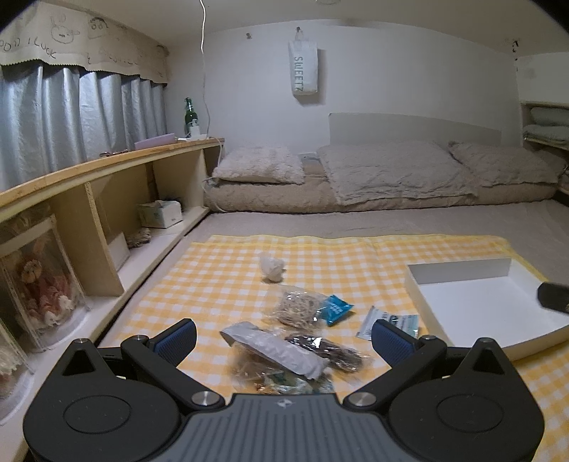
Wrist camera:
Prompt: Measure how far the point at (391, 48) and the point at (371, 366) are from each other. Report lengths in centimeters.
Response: 153.6 centimeters.

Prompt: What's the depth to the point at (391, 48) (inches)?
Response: 39.9 inches.

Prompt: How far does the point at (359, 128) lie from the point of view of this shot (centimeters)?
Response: 124.8 centimeters.

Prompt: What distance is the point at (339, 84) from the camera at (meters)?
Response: 1.150 meters.

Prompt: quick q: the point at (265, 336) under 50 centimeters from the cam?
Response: Yes.

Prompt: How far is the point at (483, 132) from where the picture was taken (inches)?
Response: 45.6 inches.

